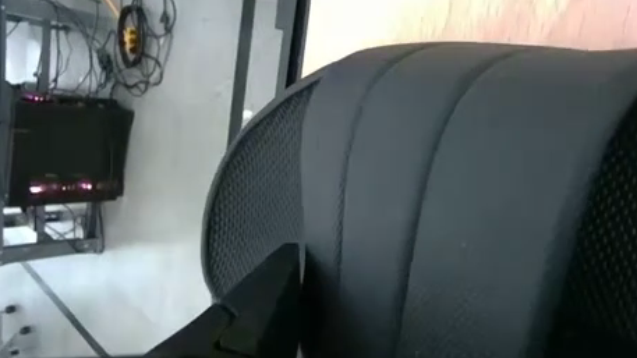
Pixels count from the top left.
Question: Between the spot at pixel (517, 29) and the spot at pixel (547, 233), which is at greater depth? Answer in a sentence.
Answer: The spot at pixel (517, 29) lies farther out.

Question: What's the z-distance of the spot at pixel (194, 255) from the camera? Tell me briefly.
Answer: 69.8in from the camera.

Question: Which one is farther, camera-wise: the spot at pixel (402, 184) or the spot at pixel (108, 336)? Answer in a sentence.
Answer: It's the spot at pixel (108, 336).

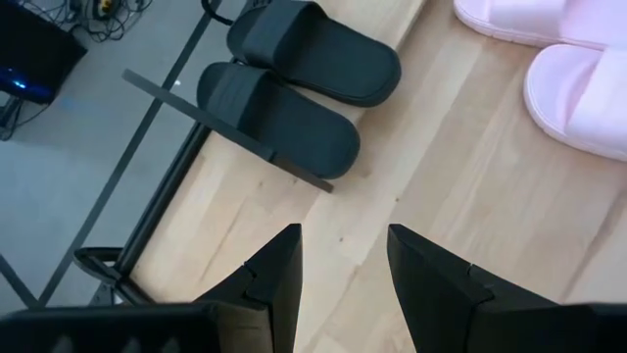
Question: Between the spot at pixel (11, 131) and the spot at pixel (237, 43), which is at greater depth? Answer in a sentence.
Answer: The spot at pixel (11, 131) lies farther out.

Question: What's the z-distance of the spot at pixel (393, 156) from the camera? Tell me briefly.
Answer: 15.7in from the camera.

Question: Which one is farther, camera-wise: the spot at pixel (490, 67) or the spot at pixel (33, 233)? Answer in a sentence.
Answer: It's the spot at pixel (33, 233).

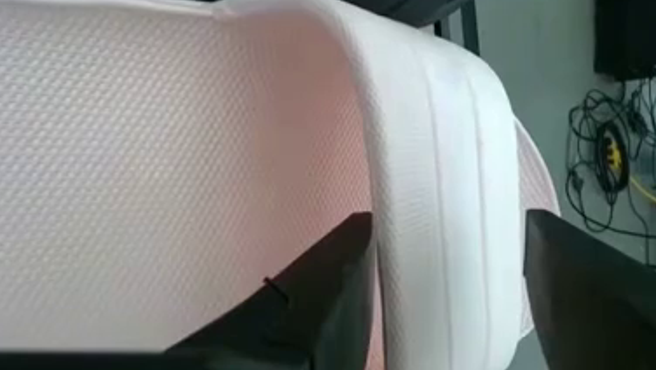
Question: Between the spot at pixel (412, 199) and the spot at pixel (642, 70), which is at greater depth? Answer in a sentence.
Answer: The spot at pixel (642, 70) lies farther out.

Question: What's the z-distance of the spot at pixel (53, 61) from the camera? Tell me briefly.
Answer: 4.2in from the camera.

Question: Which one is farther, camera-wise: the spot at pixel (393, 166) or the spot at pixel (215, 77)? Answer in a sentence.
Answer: It's the spot at pixel (215, 77).

